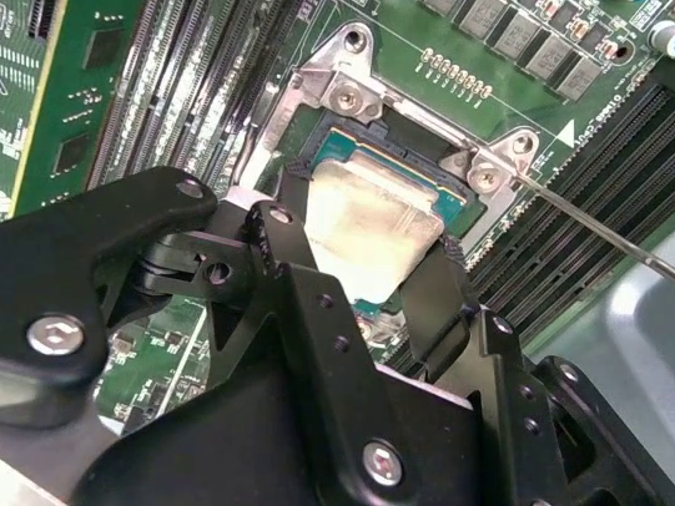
Input: Which is farther away in this picture, the cpu at column 366, row 217 or the point at column 432, row 411? Answer in a sentence.
Output: Seen from the camera, of the cpu at column 366, row 217 and the point at column 432, row 411 the further one is the cpu at column 366, row 217.
Input: How far apart, point to point, are the cpu at column 366, row 217 and the point at column 3, row 214? Answer in a sentence.
Output: The distance from the cpu at column 366, row 217 to the point at column 3, row 214 is 11.7 centimeters.
Input: Checking: how far is the point at column 53, row 51 from my camera right now? Answer in a sentence.
Output: The estimated depth of the point at column 53, row 51 from the camera is 9.6 centimeters.
Input: How far from the camera would you say the point at column 3, row 214 is? Answer in a sentence.
Output: In camera coordinates, the point at column 3, row 214 has a depth of 15.8 centimeters.
